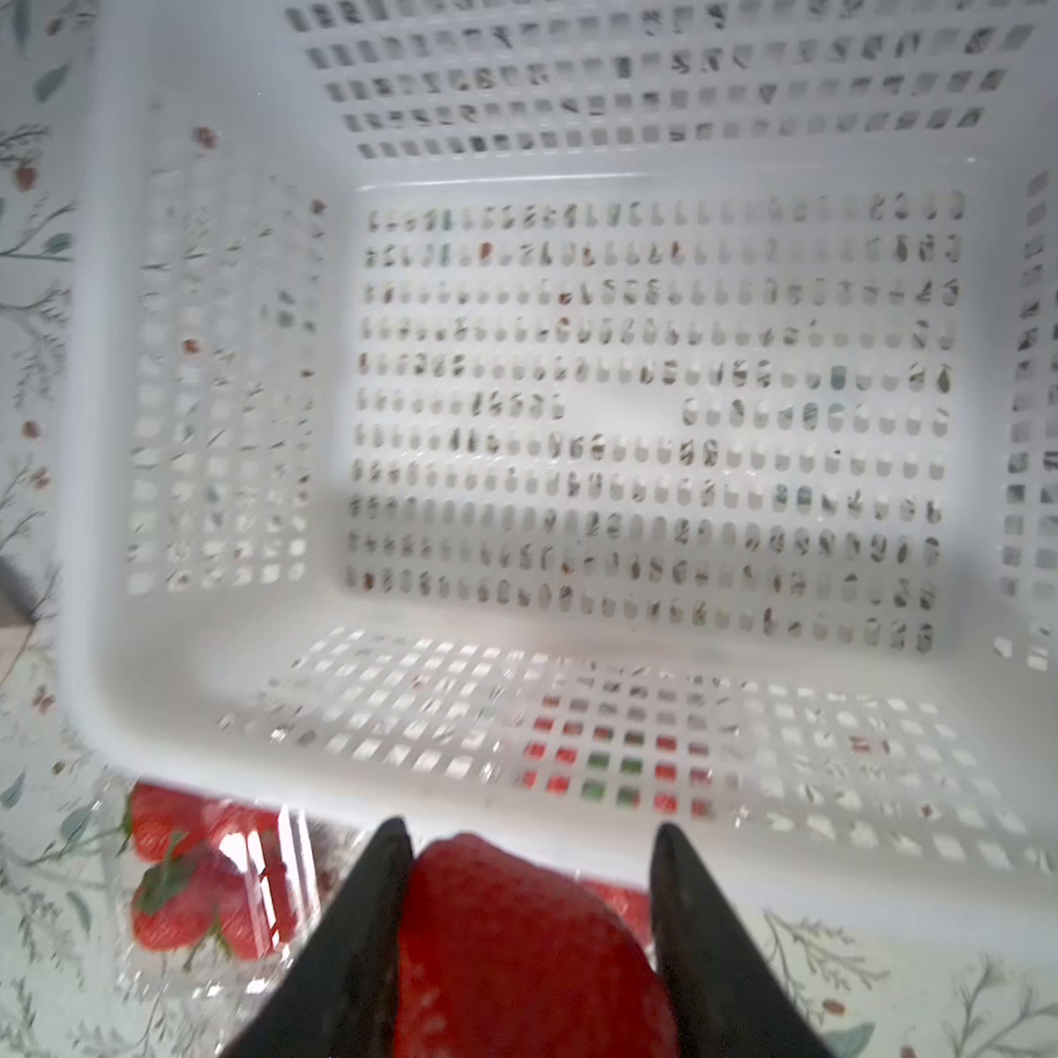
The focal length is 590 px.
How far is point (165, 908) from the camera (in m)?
0.271
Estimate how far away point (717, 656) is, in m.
0.251
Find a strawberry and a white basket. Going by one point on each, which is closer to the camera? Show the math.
Strawberry: pixel (527, 975), depth: about 6.8 cm
White basket: pixel (692, 435), depth: about 25.4 cm
Comparison: 6.8 < 25.4
Closer: strawberry
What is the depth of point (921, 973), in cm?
23.8
